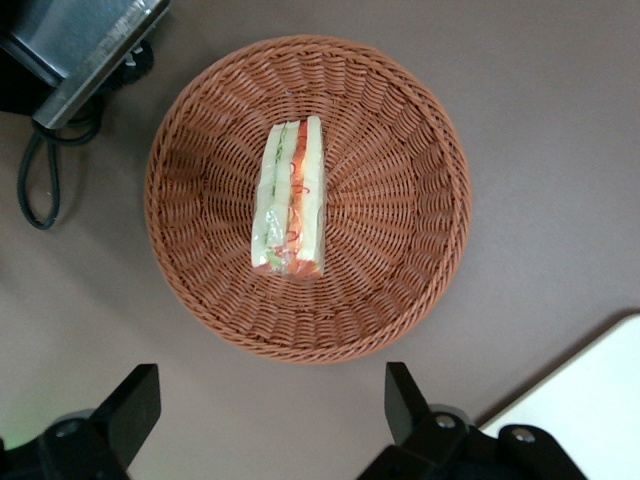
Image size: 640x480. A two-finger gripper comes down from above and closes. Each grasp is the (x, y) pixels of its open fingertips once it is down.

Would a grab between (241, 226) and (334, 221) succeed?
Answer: Yes

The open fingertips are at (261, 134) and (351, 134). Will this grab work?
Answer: No

